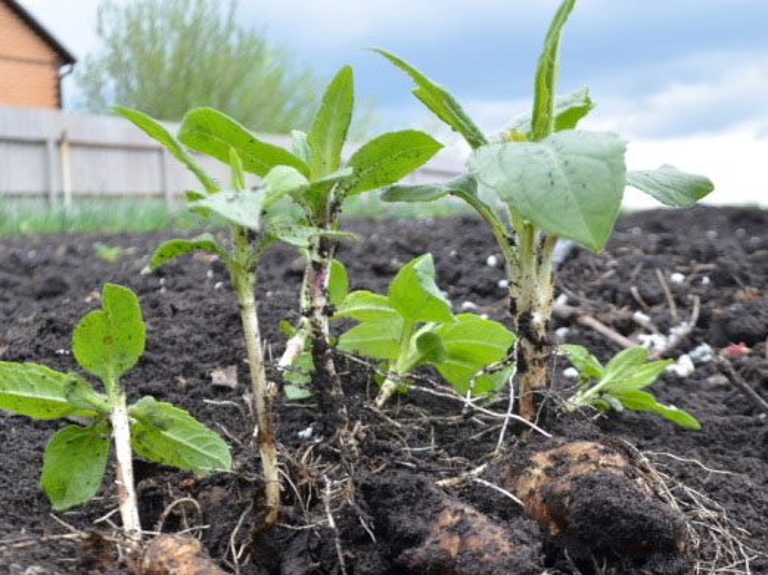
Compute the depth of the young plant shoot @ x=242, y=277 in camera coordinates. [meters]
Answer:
The distance between the camera and the young plant shoot @ x=242, y=277 comes out to 0.420 m.
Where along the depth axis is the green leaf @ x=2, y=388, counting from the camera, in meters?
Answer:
Measured from the camera, the green leaf @ x=2, y=388 is 0.434 m away.
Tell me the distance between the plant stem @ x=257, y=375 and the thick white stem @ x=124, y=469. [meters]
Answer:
The straight-line distance between the plant stem @ x=257, y=375 and the thick white stem @ x=124, y=469 is 0.059 m.
